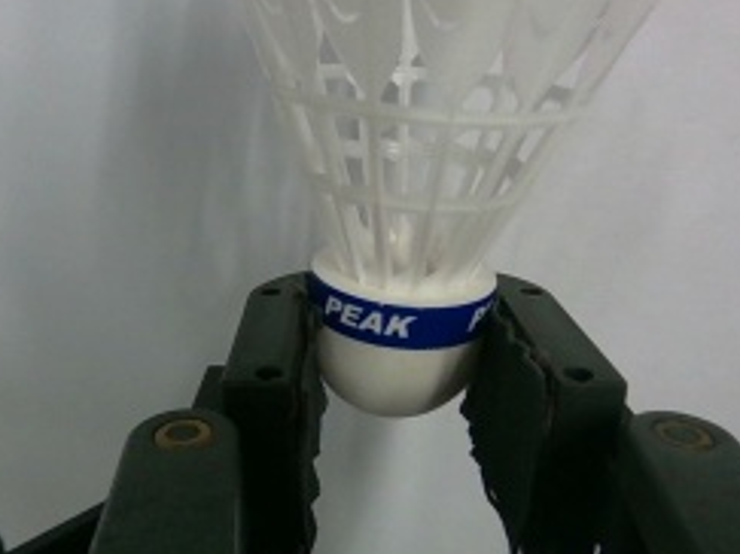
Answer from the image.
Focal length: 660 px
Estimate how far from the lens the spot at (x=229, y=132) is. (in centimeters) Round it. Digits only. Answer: 14
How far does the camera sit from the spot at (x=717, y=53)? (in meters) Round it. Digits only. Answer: 0.14
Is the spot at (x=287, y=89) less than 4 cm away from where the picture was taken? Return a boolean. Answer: false
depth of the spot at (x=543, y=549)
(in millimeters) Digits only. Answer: 80
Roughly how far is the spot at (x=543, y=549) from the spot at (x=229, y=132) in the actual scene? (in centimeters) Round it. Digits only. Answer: 10
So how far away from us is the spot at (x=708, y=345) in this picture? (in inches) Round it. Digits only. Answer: 6
